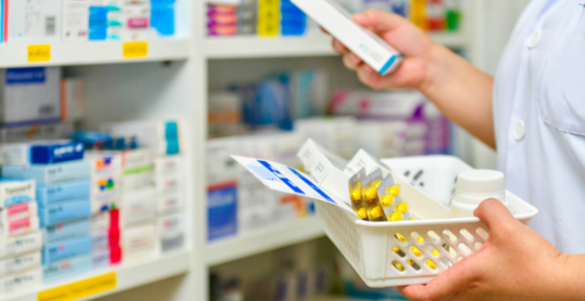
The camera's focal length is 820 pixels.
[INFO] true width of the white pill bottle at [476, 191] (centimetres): 6.3
